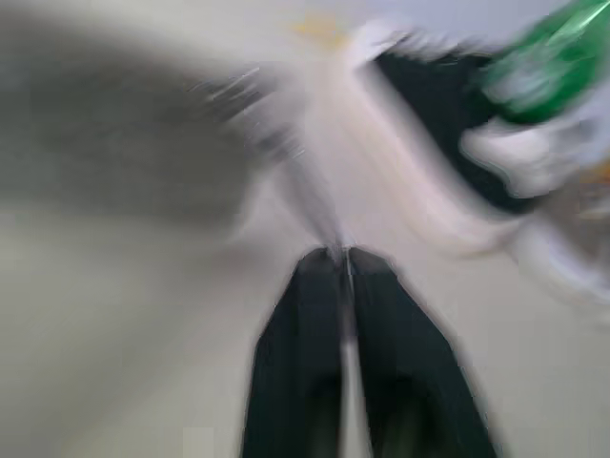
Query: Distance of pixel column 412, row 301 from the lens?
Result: 7.2 cm
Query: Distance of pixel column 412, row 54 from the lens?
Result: 30.3 cm
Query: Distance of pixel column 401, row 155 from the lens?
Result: 29.2 cm
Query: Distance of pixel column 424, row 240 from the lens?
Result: 27.4 cm
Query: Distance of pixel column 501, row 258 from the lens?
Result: 29.7 cm
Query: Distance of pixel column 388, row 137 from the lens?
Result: 29.9 cm
